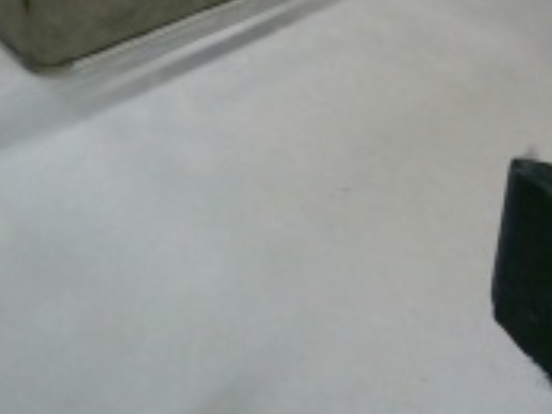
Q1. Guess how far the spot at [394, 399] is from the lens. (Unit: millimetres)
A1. 178 millimetres.

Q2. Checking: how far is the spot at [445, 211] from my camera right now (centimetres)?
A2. 22.9 centimetres.

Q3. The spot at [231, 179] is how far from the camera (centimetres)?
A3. 21.8 centimetres.

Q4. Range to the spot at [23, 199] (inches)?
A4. 7.6 inches.

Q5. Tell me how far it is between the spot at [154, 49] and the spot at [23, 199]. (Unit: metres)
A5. 0.090 metres.

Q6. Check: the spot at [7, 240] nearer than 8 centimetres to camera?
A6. No.

